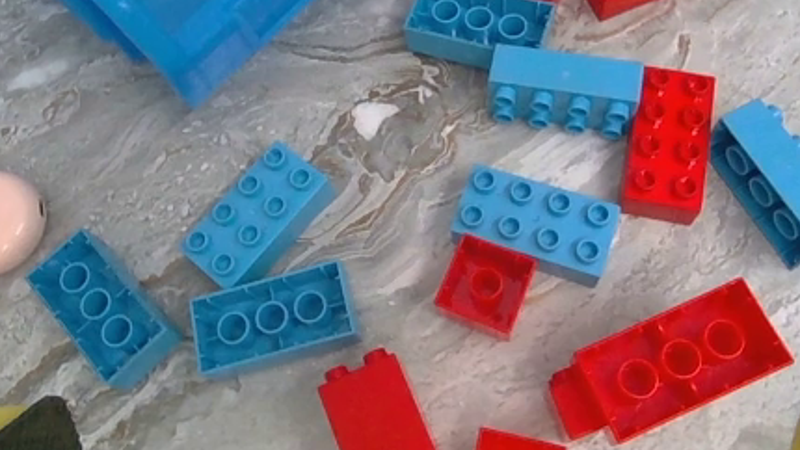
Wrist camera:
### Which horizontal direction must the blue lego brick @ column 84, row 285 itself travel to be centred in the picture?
right

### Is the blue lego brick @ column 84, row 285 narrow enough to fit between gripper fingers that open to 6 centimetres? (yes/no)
Yes.

